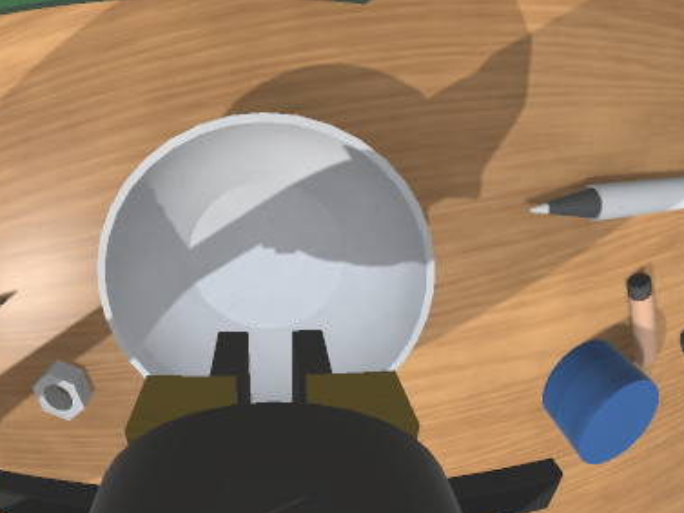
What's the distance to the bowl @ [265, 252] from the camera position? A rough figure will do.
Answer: Approx. 18 centimetres.
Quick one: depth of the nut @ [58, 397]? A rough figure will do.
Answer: Approx. 19 centimetres.
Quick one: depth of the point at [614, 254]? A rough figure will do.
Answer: Approx. 22 centimetres.
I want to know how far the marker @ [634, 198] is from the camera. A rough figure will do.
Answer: Approx. 19 centimetres.
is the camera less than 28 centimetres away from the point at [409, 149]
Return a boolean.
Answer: True
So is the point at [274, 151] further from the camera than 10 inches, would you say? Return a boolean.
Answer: False
